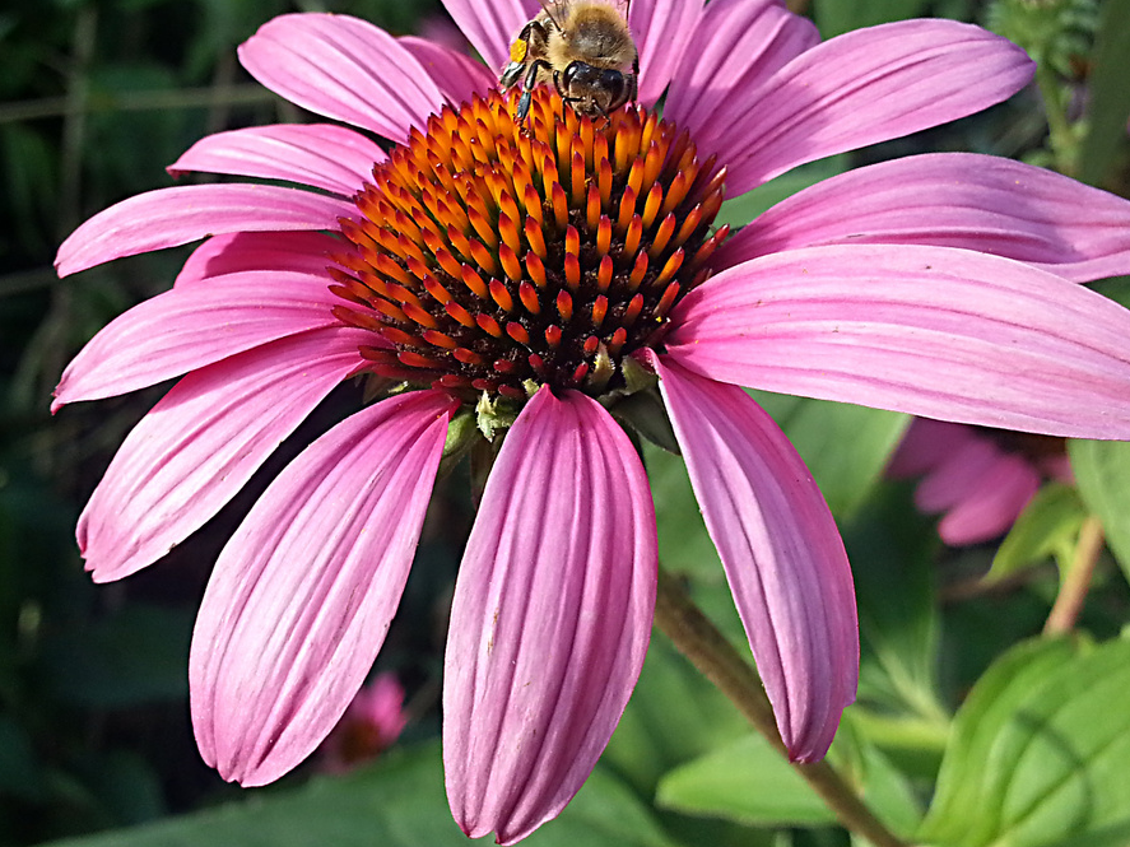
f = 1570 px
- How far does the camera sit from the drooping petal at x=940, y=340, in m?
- Roughly 0.118 meters.
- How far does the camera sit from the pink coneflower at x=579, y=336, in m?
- Roughly 0.145 meters.
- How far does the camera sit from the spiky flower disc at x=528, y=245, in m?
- Roughly 0.150 meters.
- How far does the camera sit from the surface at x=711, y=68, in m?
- Roughly 0.162 meters.
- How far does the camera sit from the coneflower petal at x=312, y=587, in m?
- Roughly 0.124 meters.
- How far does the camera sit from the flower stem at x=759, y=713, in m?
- Roughly 0.144 meters.
